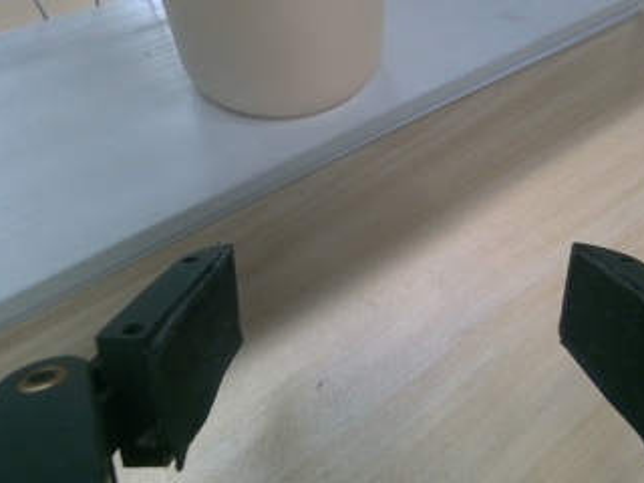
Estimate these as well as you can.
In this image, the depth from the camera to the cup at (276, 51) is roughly 15 cm.
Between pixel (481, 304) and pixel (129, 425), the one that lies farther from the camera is pixel (481, 304).
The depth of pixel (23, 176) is 17 cm.
